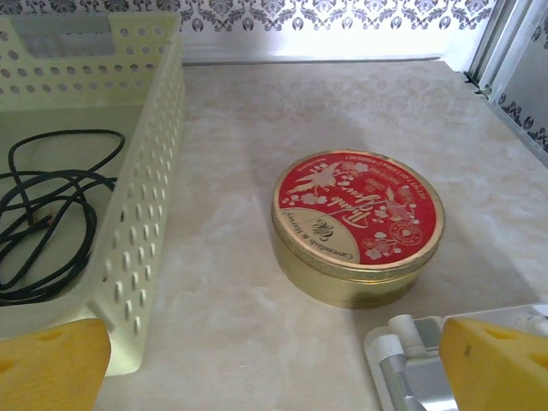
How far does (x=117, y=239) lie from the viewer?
0.431ft

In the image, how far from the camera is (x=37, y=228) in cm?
22.2

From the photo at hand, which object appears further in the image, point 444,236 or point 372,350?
point 444,236

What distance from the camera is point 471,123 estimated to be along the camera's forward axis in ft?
1.068

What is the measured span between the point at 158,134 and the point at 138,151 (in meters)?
0.049

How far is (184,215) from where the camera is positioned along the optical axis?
239mm

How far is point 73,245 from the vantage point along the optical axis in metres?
0.217

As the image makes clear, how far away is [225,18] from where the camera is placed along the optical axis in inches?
15.53

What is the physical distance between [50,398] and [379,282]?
0.460ft

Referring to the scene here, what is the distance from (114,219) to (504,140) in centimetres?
33.1

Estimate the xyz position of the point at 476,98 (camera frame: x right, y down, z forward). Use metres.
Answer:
(0.218, -0.119, 0.360)

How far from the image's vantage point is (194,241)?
223 millimetres

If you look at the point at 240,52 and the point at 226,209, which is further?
the point at 240,52

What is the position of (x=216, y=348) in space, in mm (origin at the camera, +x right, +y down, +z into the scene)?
(-30, 72, 174)

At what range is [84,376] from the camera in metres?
0.082

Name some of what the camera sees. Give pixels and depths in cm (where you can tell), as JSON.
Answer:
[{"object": "red lid", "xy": [358, 224], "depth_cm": 18.3}, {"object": "black cable", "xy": [42, 214]}]

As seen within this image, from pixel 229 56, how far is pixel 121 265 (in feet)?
1.181

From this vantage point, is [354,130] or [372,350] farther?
[354,130]
